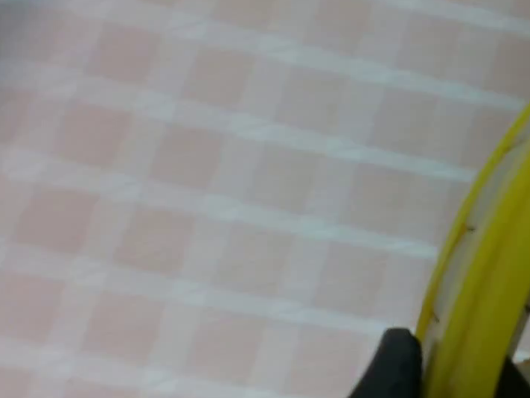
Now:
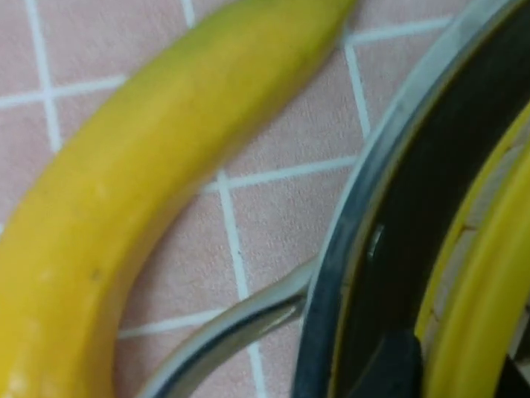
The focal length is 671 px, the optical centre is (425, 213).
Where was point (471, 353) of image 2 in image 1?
moved
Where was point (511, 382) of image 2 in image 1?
on the gripper
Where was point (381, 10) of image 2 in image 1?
out of view
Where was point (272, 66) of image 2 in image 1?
out of view
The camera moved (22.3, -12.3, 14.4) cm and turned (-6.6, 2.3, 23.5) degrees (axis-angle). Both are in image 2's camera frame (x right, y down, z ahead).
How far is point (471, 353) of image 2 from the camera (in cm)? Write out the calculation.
In image 1: it moved, so can't triangulate
Estimated depth ≈ 8.3 cm
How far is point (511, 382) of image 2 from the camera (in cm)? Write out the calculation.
In image 1: it moves with the camera, so can't triangulate
Estimated depth ≈ 9.3 cm
